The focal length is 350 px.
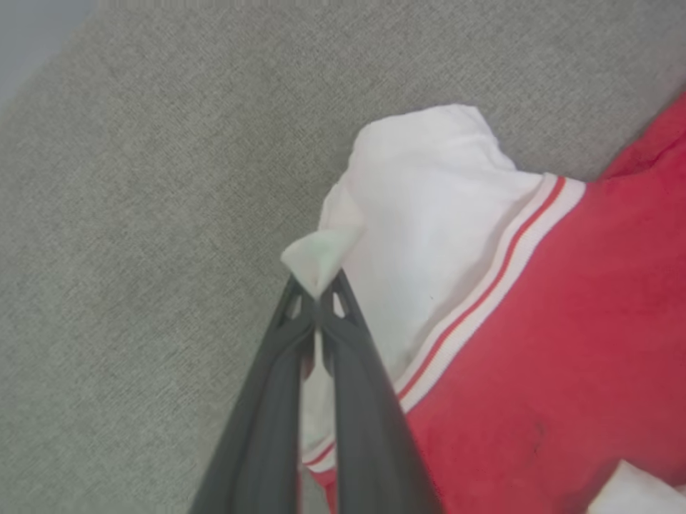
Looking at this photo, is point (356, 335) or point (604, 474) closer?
point (356, 335)

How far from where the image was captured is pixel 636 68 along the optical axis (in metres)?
0.155

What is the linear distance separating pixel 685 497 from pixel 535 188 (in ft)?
0.515

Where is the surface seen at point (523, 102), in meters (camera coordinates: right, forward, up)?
(0.082, 0.154, 0.070)

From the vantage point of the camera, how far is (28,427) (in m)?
0.160

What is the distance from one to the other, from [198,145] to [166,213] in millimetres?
34

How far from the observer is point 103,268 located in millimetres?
157

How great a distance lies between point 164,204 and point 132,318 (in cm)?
5.5

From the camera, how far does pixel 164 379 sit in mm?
158

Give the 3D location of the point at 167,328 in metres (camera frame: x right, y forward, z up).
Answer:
(-0.080, 0.157, -0.033)

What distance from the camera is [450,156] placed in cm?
15.0

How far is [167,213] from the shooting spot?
0.510ft

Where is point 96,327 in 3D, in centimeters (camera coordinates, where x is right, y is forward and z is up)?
(-11.4, 15.7, -3.3)

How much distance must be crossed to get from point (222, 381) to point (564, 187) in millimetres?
177

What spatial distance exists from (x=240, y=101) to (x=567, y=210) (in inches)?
6.09

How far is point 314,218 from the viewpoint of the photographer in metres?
0.156

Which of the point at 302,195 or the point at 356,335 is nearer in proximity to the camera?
the point at 356,335

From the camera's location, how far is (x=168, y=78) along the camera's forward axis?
0.155 metres

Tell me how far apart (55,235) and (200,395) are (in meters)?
0.101

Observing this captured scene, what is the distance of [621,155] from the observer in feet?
0.514
